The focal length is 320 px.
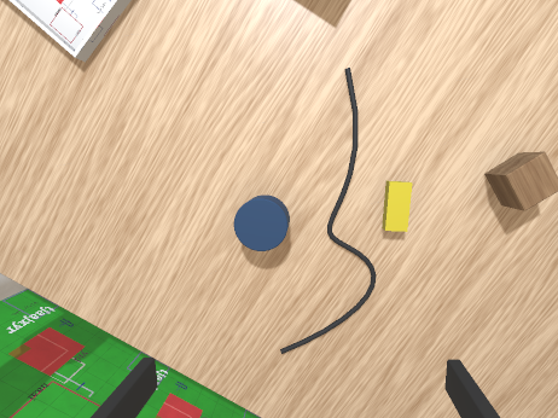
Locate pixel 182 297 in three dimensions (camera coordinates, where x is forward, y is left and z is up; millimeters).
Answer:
(397, 113, -107)

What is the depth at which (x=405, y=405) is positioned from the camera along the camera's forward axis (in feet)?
1.288

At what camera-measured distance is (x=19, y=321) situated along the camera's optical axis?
0.705 meters

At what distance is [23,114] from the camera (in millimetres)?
381

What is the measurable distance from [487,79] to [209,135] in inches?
12.10

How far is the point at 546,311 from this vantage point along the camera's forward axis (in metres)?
0.357

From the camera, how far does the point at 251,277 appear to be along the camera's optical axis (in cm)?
38.5

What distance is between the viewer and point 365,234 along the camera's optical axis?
0.365 m

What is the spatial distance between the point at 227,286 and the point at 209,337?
71mm

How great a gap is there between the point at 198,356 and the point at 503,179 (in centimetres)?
40.7

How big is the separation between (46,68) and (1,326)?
1.855 ft

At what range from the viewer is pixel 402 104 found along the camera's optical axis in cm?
34.0

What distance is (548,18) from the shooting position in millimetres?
312

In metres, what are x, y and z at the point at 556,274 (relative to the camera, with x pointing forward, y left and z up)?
(0.349, -0.334, -0.079)
